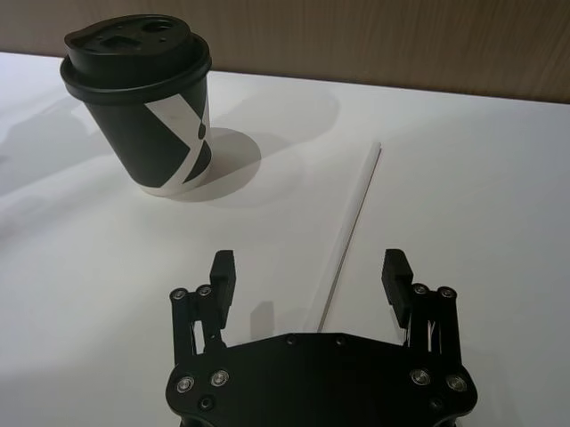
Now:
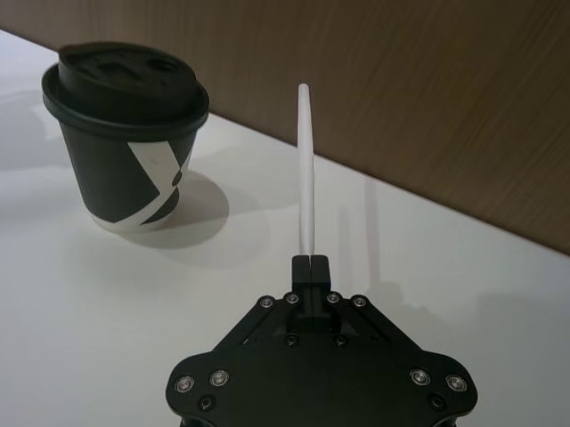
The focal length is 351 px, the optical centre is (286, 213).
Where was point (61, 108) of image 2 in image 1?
[80, 88]
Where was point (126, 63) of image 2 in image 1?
[125, 33]
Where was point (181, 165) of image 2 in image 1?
[201, 116]
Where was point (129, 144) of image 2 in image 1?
[147, 105]
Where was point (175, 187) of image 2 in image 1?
[202, 140]
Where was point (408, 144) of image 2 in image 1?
[428, 40]
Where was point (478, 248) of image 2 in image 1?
[531, 131]
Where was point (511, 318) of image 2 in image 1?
out of view
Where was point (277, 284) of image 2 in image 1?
[319, 208]
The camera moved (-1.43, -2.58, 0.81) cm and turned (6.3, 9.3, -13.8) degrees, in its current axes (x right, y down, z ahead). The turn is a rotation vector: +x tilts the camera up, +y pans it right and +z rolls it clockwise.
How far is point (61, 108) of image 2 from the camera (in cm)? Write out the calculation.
Match in image 1: (80, 88)
Lens distortion: small
Without the rotation = (80, 88) rotated by (-6.3, -9.3, 13.8) degrees = (42, 64)
Parallax in y = 64 - 108 = -44 px
Pixels from centre = 64 - 213 = -149 px
Depth = (focal length * move down - pixels from centre * move ahead) / parallax = (351 * (-2.58) - (-149) * 0.81) / (-44) = (-905.58 - (-120.69)) / (-44) = -784.89 / (-44) = 17.8 cm
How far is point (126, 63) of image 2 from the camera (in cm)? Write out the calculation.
Match in image 1: (125, 33)
Lens distortion: small
Without the rotation = (125, 33) rotated by (-6.3, -9.3, 13.8) degrees = (108, 27)
Parallax in y = 27 - 63 = -36 px
Pixels from centre = 27 - 213 = -186 px
Depth = (focal length * move down - pixels from centre * move ahead) / parallax = (351 * (-2.58) - (-186) * 0.81) / (-36) = (-905.58 - (-150.66)) / (-36) = -754.92 / (-36) = 21.0 cm
